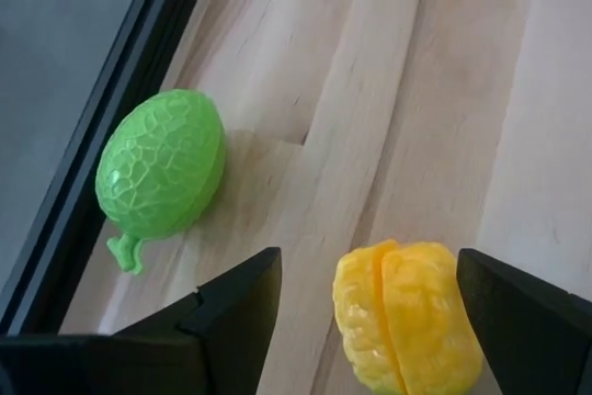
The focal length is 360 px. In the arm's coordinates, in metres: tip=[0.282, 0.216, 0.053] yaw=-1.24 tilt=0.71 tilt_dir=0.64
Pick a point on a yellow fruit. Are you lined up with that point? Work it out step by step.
Yellow fruit: pixel (409, 339)
Where the gripper would land if lowered straight down: (375, 266)
Gap right in the picture ≈ 0.009 m
Gap up in the picture ≈ -0.022 m
Picture right, in the arm's axes = (cos(yaw), sin(yaw)) = (cos(-1.24), sin(-1.24)) = (0.325, -0.946)
Picture up, in the arm's axes = (-sin(yaw), cos(yaw)) = (0.946, 0.325)
Move = gap right × picture right + gap up × picture up = 0.009 × (0.325, -0.946) + (-0.022) × (0.946, 0.325) = (-0.018, -0.016) m
New position = tip + move = (0.282, 0.216) + (-0.018, -0.016) = (0.264, 0.200) m
Length of the move = √((-0.018)² + (-0.016)²) = 0.024 m
Lined up (within 0.02 m)? 0.024 ≥ 0.02, so no
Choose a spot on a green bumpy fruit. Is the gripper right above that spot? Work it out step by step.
Green bumpy fruit: pixel (163, 155)
Where the gripper would land if lowered straight down: (375, 266)
Gap right in the picture ≈ -0.081 m
Gap up in the picture ≈ 0.046 m
Picture right, in the arm's axes = (cos(yaw), sin(yaw)) = (cos(-1.24), sin(-1.24)) = (0.325, -0.946)
Picture up, in the arm's axes = (-sin(yaw), cos(yaw)) = (0.946, 0.325)
Move = gap right × picture right + gap up × picture up = -0.081 × (0.325, -0.946) + 0.046 × (0.946, 0.325) = (0.017, 0.092) m
New position = tip + move = (0.282, 0.216) + (0.017, 0.092) = (0.299, 0.308) m
Length of the move = √(0.017² + 0.092²) = 0.094 m
Lined up (within 0.02 m)? 0.094 ≥ 0.02, so no
